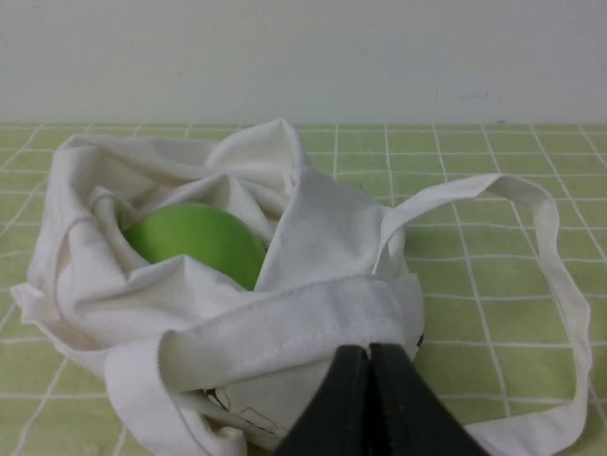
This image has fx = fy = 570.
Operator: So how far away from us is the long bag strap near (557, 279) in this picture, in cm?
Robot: 27.8 cm
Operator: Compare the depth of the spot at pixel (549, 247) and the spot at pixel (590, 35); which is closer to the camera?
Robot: The spot at pixel (549, 247)
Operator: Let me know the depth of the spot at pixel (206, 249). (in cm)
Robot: 28.3 cm
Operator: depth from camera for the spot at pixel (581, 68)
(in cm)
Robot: 54.9 cm
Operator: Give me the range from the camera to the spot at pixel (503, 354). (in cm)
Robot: 32.7 cm
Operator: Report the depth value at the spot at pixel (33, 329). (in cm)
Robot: 35.2 cm
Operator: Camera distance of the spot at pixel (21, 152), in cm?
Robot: 55.2 cm
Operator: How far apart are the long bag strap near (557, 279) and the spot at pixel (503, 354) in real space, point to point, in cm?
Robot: 7.0 cm
